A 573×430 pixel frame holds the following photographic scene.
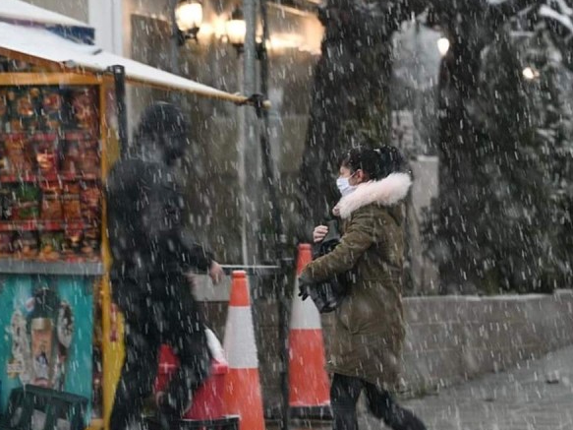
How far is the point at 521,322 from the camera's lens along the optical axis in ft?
93.5

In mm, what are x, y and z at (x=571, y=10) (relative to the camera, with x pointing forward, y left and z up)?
(43945, -4347, 3118)

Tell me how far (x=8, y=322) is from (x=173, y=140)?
311cm

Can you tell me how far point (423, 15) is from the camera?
34.1 meters

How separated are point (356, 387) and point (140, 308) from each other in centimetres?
131

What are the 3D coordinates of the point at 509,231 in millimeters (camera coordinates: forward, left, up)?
(32027, -2480, -186)

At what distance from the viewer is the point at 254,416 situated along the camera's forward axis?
1662 cm

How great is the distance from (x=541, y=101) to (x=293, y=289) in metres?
17.1

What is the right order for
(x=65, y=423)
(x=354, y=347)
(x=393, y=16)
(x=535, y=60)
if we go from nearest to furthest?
(x=354, y=347) → (x=65, y=423) → (x=393, y=16) → (x=535, y=60)

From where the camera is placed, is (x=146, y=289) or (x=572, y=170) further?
(x=572, y=170)

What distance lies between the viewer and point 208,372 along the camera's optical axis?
15.5 meters

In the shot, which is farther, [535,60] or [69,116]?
[535,60]

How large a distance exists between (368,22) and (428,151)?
20.6m

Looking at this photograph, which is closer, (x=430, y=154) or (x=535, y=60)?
(x=535, y=60)

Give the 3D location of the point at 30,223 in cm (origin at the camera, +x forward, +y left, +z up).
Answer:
(1886, 167, -6)

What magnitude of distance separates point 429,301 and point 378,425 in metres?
3.69

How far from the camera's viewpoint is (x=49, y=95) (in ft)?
62.3

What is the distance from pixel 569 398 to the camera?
2401 cm

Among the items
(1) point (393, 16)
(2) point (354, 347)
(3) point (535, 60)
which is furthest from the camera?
(3) point (535, 60)

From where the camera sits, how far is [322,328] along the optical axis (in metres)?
21.1

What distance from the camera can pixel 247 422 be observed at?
16.6 metres

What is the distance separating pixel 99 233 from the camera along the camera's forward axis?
18.8 metres

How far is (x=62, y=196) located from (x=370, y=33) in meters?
10.5
